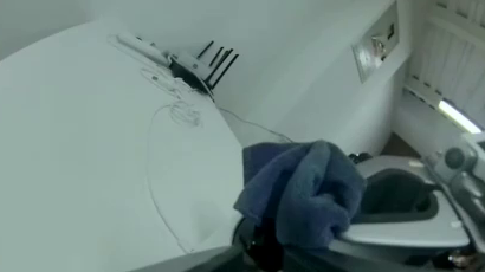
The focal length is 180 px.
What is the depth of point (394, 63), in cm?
131.6
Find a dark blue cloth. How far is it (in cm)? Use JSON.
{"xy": [308, 189], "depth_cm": 8.5}
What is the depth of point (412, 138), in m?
2.962
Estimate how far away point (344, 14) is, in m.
0.938
